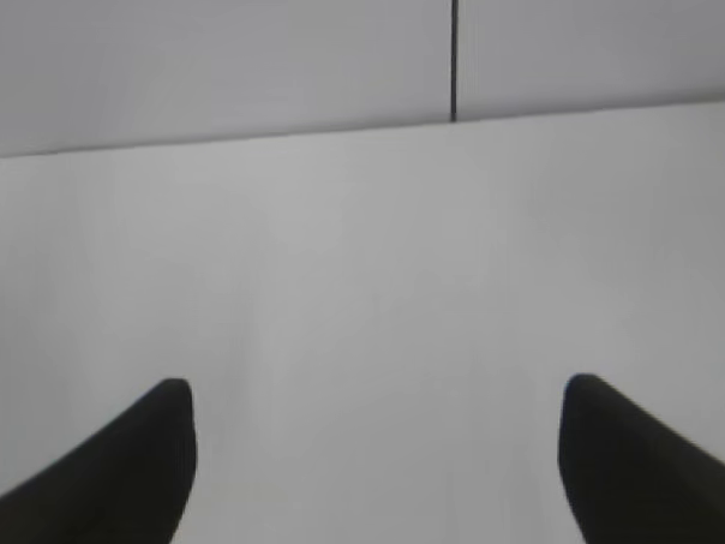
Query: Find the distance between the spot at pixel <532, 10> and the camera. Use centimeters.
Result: 31
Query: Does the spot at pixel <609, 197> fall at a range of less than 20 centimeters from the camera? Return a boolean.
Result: false
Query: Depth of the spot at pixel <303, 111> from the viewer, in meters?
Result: 0.39
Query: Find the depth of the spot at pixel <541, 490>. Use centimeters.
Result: 28
